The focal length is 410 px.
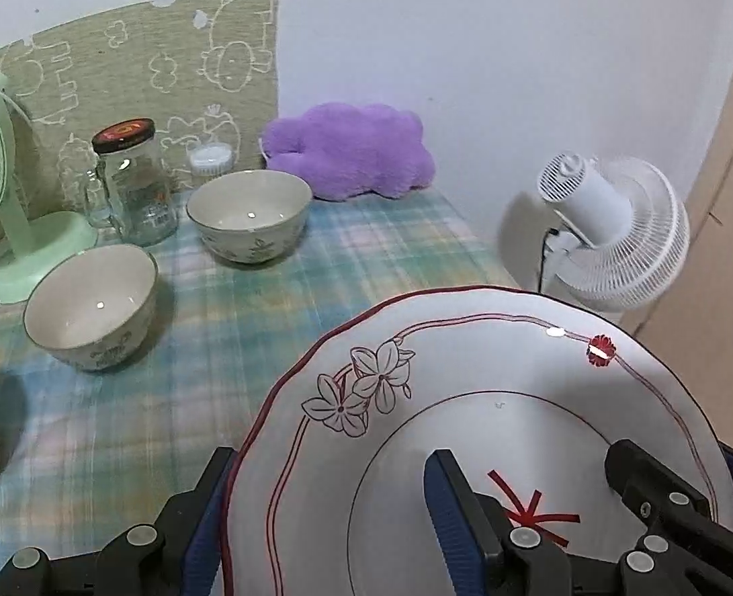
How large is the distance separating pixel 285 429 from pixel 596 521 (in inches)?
4.32

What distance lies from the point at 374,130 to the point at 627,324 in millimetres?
1082

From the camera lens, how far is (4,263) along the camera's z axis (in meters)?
0.370

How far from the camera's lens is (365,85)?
53.0 centimetres

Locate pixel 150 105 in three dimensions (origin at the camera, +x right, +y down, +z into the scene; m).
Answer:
(-0.271, -0.261, 0.443)

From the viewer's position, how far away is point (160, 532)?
0.216 feet

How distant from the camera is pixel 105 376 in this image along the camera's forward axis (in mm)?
299

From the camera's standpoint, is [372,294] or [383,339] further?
[372,294]

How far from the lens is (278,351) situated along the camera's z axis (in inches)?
13.38

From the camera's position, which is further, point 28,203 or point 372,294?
point 28,203

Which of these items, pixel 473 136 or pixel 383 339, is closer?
pixel 383 339

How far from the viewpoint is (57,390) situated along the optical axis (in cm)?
28.1

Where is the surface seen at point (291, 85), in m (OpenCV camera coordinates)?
(-0.094, -0.289, 0.498)

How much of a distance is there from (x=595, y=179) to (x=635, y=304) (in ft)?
0.703

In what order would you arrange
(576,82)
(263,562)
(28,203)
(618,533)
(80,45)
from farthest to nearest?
(576,82) > (28,203) > (80,45) > (618,533) > (263,562)

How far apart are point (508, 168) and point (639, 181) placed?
0.807 ft

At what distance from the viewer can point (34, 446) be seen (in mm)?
239

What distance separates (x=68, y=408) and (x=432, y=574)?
31.8 centimetres

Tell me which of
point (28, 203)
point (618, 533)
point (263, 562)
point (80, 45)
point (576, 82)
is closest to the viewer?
point (263, 562)

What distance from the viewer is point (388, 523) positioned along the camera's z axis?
0.111m

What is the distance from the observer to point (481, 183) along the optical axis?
71.1cm

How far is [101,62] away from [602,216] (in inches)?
28.89

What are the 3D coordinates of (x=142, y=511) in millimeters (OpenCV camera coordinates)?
(-153, 142, 224)
